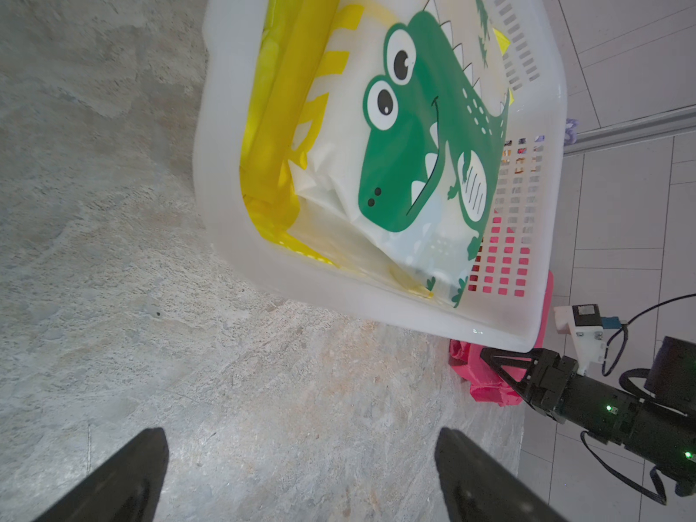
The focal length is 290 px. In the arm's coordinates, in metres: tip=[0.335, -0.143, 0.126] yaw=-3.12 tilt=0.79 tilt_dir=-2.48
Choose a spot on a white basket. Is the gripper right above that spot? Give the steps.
White basket: pixel (348, 301)
Spot straight below the gripper: (192, 350)
Gap right in the image ≈ 0.029 m
Gap up in the image ≈ 0.037 m
Image right, in the arm's axes = (cos(yaw), sin(yaw)) = (cos(-3.12), sin(-3.12)) = (-1.000, -0.022)
Image up, in the arm's axes = (-sin(yaw), cos(yaw)) = (0.022, -1.000)
Move = gap right * image right + gap up * image up = 0.029 * (-1.000, -0.022) + 0.037 * (0.022, -1.000) = (-0.028, -0.038) m
Goal = tip + move = (0.335, -0.143) + (-0.028, -0.038) = (0.307, -0.181) m
Distance to move = sqrt((-0.028)^2 + (-0.038)^2) = 0.047 m
Lined up (within 0.02 m)? 0.047 >= 0.02, so no
